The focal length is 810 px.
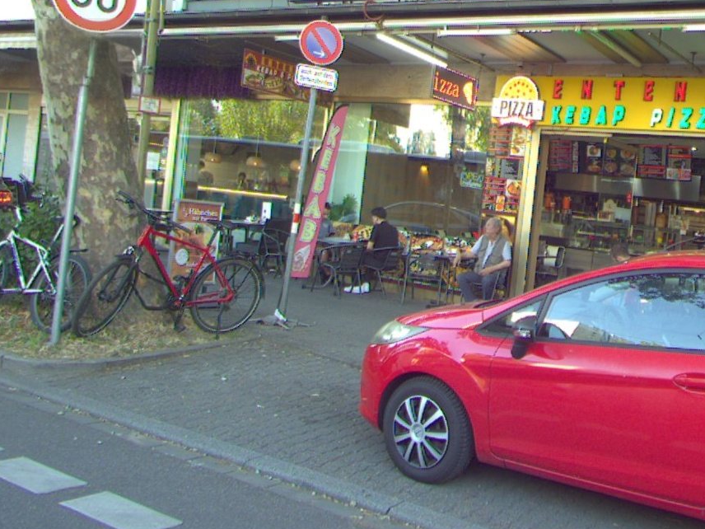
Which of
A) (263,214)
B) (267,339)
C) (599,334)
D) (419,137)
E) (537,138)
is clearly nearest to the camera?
(599,334)

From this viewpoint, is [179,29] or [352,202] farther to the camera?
[352,202]

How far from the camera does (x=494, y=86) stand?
11138 mm

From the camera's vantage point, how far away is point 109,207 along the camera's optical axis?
740 centimetres

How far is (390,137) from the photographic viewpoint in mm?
13515

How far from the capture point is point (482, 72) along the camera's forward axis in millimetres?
11197

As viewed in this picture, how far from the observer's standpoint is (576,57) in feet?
32.9

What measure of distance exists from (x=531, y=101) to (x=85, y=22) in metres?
5.91

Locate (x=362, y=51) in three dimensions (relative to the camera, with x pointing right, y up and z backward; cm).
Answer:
(16, 294, -1177)

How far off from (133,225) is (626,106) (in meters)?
5.91

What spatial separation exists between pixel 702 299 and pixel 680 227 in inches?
385

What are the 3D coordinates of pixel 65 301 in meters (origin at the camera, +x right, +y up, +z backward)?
(-2.25, -0.27, -7.16)

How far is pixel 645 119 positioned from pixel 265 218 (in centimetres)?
658

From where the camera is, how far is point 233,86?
14391mm

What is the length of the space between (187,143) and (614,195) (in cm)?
791

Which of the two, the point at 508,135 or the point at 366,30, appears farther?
the point at 508,135

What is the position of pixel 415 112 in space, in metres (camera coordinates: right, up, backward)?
(1.08, 2.50, -13.89)

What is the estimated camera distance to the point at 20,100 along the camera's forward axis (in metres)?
19.3

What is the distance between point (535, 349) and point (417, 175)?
10.1 meters

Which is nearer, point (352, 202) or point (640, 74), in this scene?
point (640, 74)

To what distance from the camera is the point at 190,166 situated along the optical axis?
1560 cm

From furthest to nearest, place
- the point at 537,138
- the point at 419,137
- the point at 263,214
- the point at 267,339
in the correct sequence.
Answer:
the point at 263,214 → the point at 419,137 → the point at 537,138 → the point at 267,339

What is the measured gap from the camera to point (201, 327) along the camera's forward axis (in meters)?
7.81
